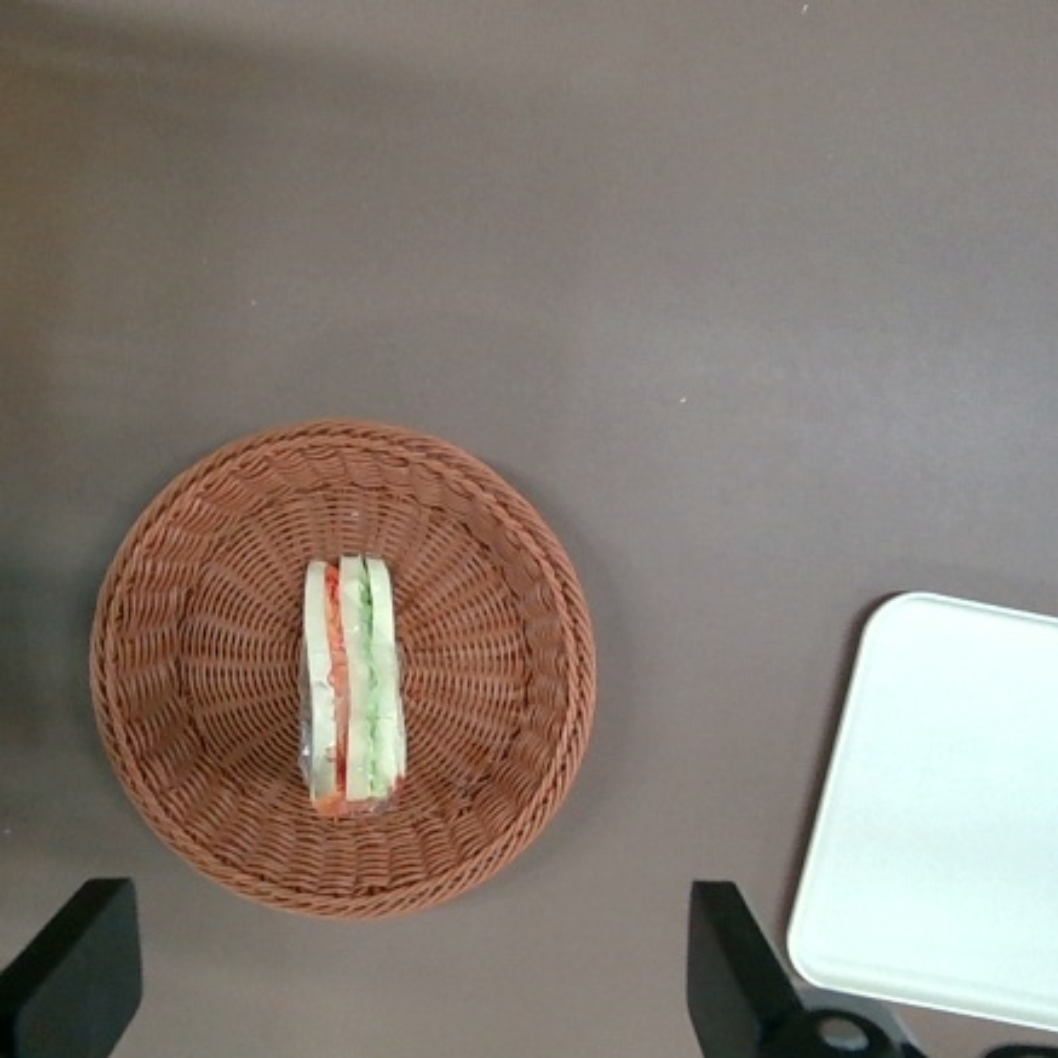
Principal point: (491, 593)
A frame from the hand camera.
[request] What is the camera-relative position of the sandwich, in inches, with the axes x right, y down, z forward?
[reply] (-2.9, 1.9, 19.9)
